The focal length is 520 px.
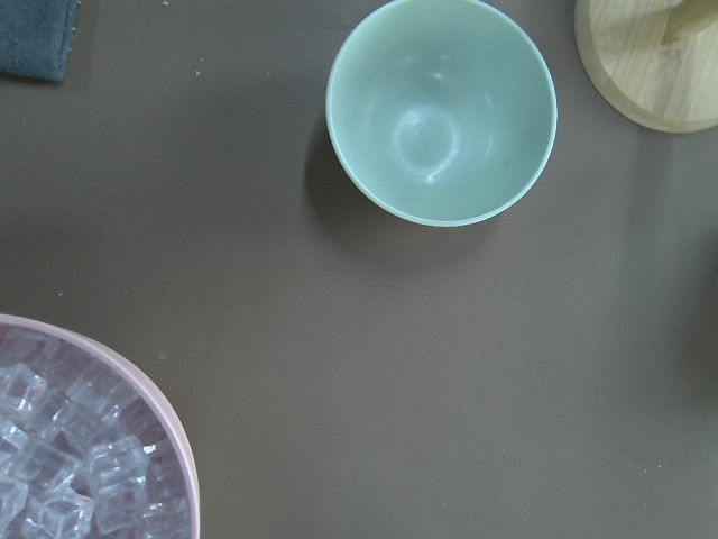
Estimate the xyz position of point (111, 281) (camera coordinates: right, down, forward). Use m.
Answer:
(-0.158, 0.008, 0.329)

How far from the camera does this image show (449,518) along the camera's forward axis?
345 millimetres

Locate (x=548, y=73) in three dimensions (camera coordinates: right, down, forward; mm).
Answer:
(110, -114, 304)

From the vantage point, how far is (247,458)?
0.333 m

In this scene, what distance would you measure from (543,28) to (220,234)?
0.267 meters

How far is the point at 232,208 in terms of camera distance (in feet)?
1.111

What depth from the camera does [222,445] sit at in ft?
1.089

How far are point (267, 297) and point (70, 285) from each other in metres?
0.123

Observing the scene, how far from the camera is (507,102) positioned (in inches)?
12.82

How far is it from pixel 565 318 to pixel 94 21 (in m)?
0.370

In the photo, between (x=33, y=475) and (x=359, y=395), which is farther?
(x=359, y=395)

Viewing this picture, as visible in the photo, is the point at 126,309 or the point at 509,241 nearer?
the point at 126,309

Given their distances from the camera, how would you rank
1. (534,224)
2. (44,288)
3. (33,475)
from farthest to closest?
(534,224) > (44,288) > (33,475)

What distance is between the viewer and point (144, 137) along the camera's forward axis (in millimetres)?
334

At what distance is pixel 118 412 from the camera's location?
254mm

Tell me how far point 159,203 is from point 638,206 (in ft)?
1.077

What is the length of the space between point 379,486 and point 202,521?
0.377 feet

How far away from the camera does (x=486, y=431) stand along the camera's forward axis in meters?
0.350

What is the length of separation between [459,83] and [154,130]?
0.658 feet

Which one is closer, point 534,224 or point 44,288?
point 44,288

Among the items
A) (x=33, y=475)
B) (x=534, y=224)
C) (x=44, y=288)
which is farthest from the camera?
(x=534, y=224)

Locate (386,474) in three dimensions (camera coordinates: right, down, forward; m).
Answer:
(0.017, 0.136, 0.342)

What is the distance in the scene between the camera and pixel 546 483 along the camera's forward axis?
0.353 m
